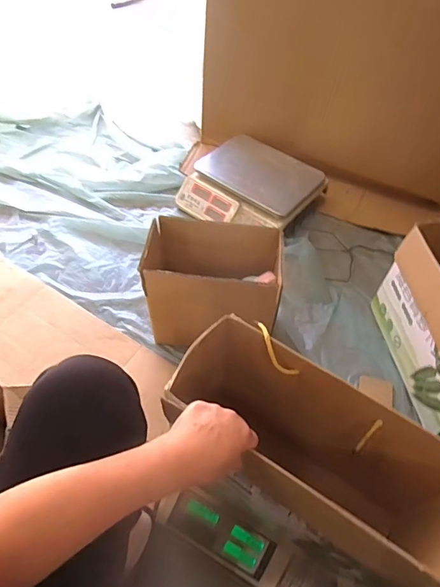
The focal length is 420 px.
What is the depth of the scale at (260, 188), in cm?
122.8
